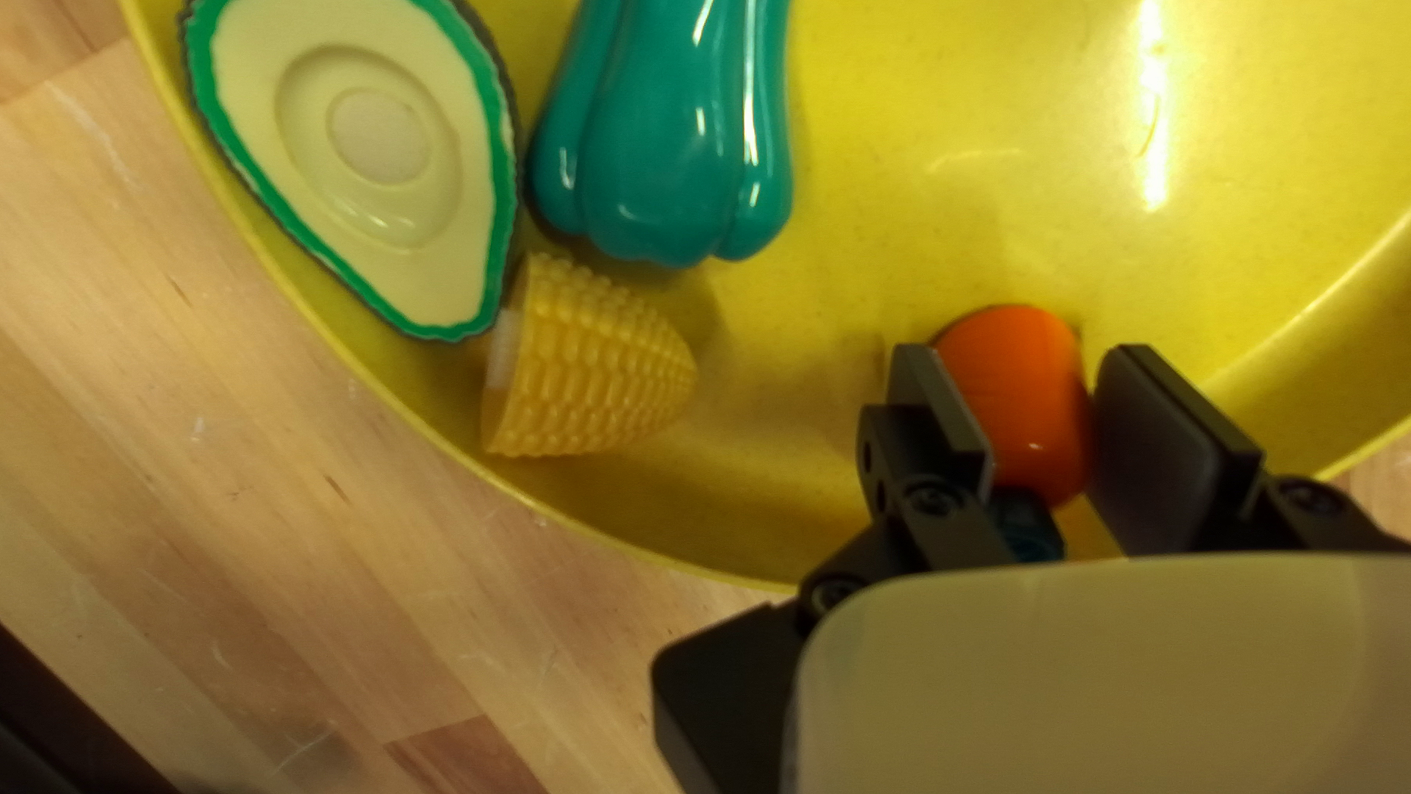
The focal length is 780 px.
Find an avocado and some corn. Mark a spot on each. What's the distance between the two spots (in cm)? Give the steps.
Avocado: pixel (278, 162), depth: about 12.6 cm
Corn: pixel (589, 369), depth: about 13.5 cm
Gap in the image plane: about 5.9 cm
Depth gap = 13.5 - 12.6 = 0.9 cm
Straight-line distance = sqrt(gap in the image plane^2 + depth gap^2) = sqrt(5.9^2 + 0.9^2) = 6.0 cm
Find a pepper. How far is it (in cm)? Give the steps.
Position in the image: (669, 139)
Edges: (536, 134), (787, 134)
Size in the image = 787 - 536 = 251 px
Real size: about 4.2 cm
Distance = focal length * real size / size in the image = 780 * 4.2 / 251 = 13.1 cm
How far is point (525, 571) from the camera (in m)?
0.199
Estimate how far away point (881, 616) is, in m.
0.075
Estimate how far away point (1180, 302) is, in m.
0.159
